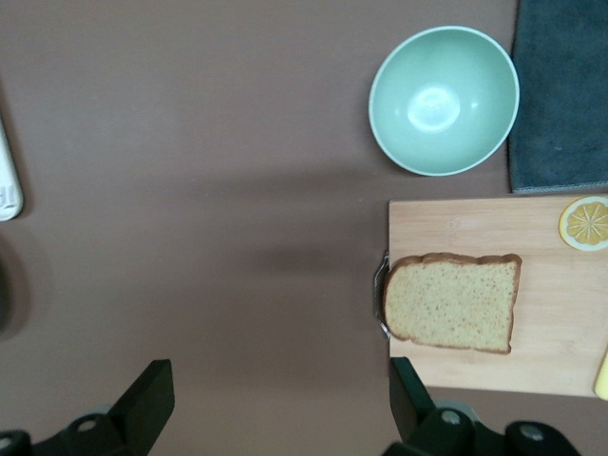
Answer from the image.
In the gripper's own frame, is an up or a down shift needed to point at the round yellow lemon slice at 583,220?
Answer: up
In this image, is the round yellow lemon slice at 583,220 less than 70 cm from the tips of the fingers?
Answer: yes
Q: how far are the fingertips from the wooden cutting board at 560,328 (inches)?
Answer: 15.5 in
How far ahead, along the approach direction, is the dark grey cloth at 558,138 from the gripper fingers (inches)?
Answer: 8.8 in
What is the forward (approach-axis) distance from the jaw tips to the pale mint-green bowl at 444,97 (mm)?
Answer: 233 mm
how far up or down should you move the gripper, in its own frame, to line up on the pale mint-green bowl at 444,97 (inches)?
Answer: up: 6.7 in
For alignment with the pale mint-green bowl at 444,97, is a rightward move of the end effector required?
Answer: yes
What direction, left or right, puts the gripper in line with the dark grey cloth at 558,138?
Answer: right
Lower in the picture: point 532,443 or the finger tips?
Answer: point 532,443
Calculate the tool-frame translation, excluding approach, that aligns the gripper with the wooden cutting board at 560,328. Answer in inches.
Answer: right: 11.9 in, down: 3.2 in
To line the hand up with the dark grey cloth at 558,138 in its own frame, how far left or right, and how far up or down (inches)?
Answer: right: 10.7 in, up: 5.0 in
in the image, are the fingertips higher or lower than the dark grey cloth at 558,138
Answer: lower
